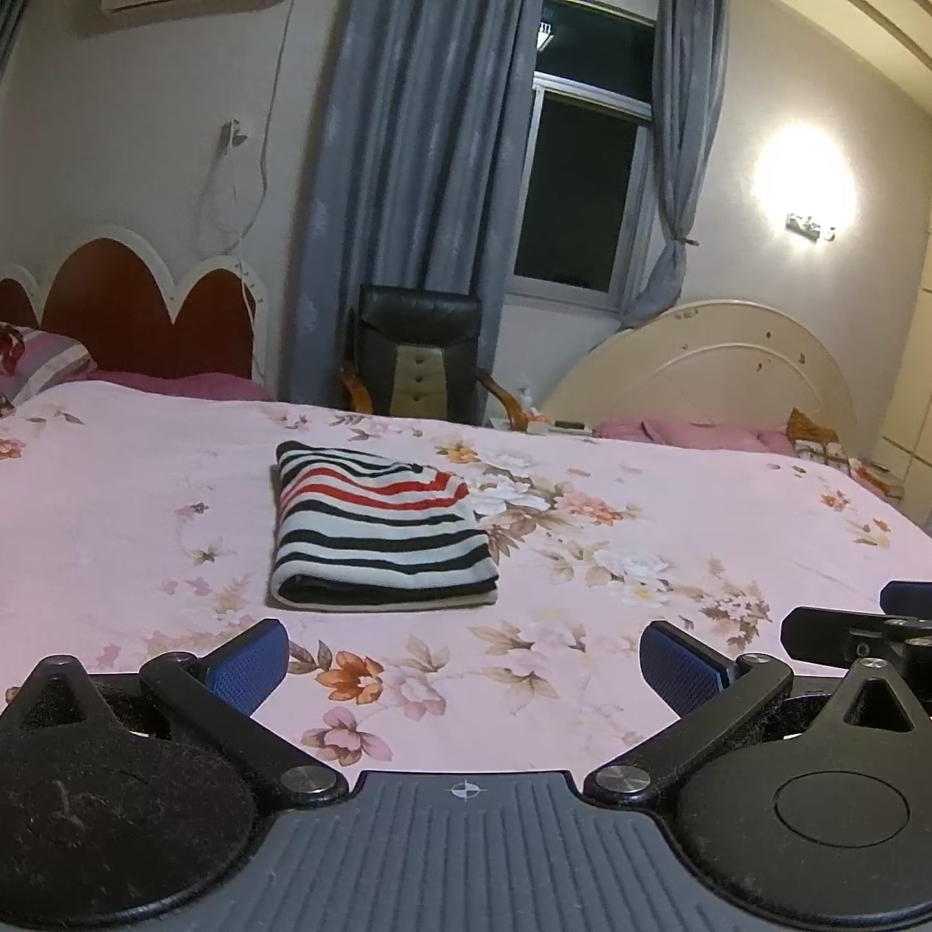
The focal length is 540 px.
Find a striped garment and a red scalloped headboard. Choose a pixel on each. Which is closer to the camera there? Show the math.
Striped garment: at (372, 532), depth ≈ 54.6 cm
Red scalloped headboard: at (105, 299), depth ≈ 167.6 cm
Depths: 54.6 < 167.6
Closer: striped garment
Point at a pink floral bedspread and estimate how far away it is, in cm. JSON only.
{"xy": [105, 525], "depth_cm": 50.5}
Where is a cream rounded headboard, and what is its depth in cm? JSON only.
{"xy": [743, 363], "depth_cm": 226.7}
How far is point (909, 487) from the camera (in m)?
2.40
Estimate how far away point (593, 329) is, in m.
2.22
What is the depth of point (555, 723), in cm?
40.8
